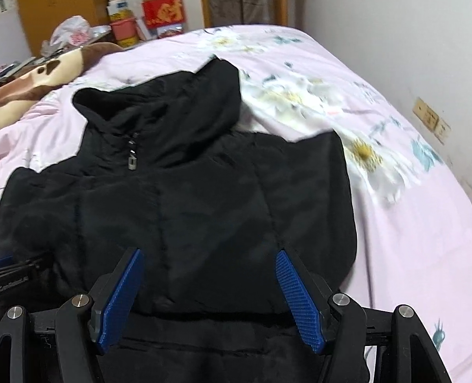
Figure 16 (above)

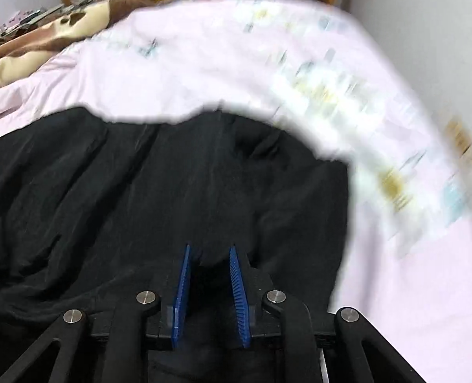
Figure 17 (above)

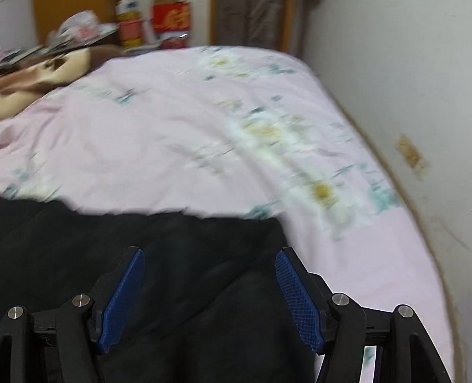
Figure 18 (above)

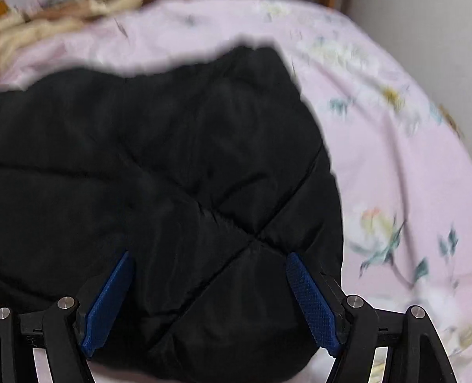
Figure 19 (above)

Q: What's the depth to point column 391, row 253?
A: 20.9 cm.
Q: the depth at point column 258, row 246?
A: 11.8 cm.
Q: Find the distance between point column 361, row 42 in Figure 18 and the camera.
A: 122.3 cm.
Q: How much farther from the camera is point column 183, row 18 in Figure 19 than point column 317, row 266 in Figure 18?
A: 31.8 cm.
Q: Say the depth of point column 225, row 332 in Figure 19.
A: 9.5 cm.
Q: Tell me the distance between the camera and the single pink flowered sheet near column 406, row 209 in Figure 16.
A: 23.7 cm.
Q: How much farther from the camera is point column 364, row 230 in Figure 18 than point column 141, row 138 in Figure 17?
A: 10.0 cm.
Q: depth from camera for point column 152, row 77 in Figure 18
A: 74.2 cm.
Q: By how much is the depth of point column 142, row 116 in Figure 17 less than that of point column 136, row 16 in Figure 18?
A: 148.4 cm.
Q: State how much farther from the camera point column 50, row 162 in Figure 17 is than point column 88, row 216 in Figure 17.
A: 3.8 cm.
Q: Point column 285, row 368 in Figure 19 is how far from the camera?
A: 9.7 cm.
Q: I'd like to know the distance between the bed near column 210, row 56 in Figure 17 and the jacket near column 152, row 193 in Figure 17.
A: 39.9 cm.
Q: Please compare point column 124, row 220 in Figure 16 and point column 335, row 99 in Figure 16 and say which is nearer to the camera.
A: Point column 124, row 220 in Figure 16.
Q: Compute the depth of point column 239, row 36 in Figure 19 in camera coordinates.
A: 50.3 cm.
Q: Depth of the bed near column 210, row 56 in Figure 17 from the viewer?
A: 46.2 cm.
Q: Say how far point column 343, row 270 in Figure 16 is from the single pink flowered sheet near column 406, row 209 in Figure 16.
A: 12.7 cm.
